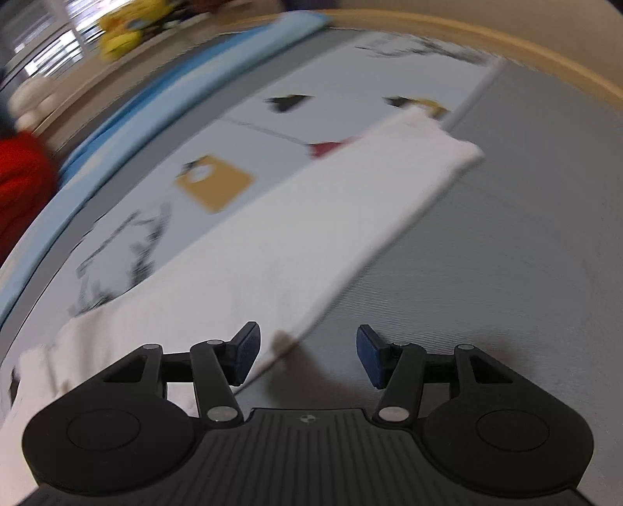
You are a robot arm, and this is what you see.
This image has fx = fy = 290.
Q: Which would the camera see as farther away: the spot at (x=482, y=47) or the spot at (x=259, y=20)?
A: The spot at (x=259, y=20)
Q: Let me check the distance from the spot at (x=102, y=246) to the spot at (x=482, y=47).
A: 29.2 inches
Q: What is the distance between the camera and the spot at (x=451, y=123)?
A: 11.1 inches
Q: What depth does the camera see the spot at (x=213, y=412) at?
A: 2.3 inches
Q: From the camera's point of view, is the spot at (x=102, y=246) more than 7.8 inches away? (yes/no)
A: Yes
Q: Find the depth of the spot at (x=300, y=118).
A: 13.9 inches
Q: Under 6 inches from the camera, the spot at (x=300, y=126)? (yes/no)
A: No
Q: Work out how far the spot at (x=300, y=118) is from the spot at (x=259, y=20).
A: 31.4 inches
